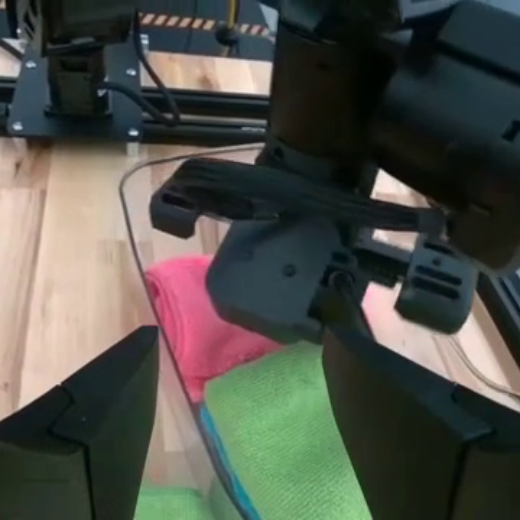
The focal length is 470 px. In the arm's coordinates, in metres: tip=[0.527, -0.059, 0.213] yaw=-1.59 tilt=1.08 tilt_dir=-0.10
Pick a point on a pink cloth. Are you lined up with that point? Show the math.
Pink cloth: pixel (213, 345)
Spot straight below the gripper: below the picture
Offset right in the picture ≈ 0.020 m
Offset up in the picture ≈ 0.099 m
Picture right, in the arm's axes = (cos(yaw), sin(yaw)) = (cos(-1.59), sin(-1.59)) = (-0.019, -1.000)
Picture up, in the arm's axes = (-sin(yaw), cos(yaw)) = (1.000, -0.019)
Move = offset right · picture right + offset up · picture up = 0.020 · (-0.019, -1.000) + 0.099 · (1.000, -0.019) = (0.099, -0.022) m
Target = tip + move = (0.527, -0.059) + (0.099, -0.022) = (0.626, -0.081) m
Distance to move = √(0.099² + (-0.022)²) = 0.101 m
Lined up (within 0.02 m)? 0.101 ≥ 0.02, so no
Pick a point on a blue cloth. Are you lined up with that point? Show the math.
Blue cloth: pixel (241, 497)
Spot straight below the gripper: below the picture
Offset right in the picture ≈ 0.029 m
Offset up in the picture ≈ 0.004 m
Picture right, in the arm's axes = (cos(yaw), sin(yaw)) = (cos(-1.59), sin(-1.59)) = (-0.019, -1.000)
Picture up, in the arm's axes = (-sin(yaw), cos(yaw)) = (1.000, -0.019)
Move = offset right · picture right + offset up · picture up = 0.029 · (-0.019, -1.000) + 0.004 · (1.000, -0.019) = (0.003, -0.029) m
Target = tip + move = (0.527, -0.059) + (0.003, -0.029) = (0.530, -0.088) m
Distance to move = √(0.003² + (-0.029)²) = 0.029 m
Lined up (within 0.02 m)? 0.029 ≥ 0.02, so no
